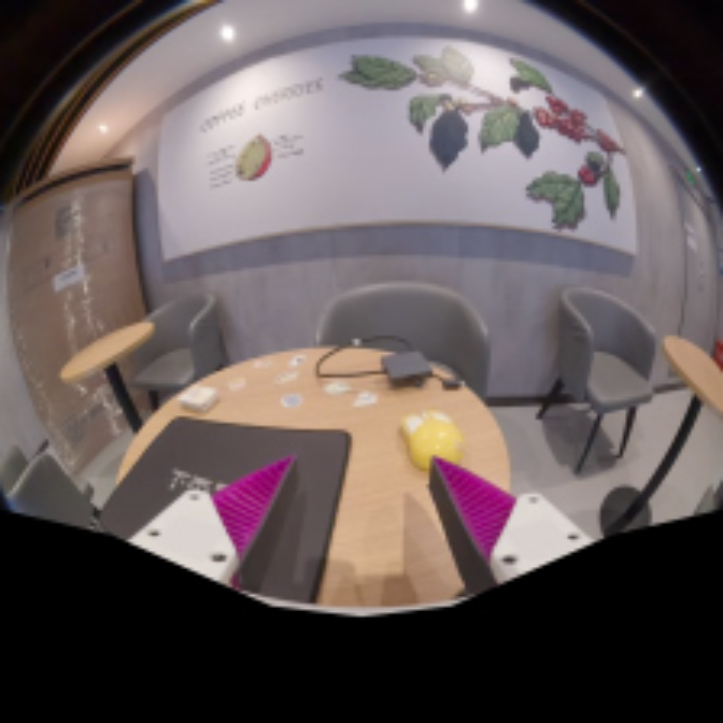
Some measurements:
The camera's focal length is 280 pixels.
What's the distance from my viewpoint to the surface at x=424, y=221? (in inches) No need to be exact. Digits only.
46
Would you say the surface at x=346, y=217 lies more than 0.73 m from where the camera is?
Yes.
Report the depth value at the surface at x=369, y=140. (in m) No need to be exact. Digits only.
0.99
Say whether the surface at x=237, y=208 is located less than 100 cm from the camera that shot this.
No.
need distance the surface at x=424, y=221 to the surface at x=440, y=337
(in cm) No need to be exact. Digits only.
55
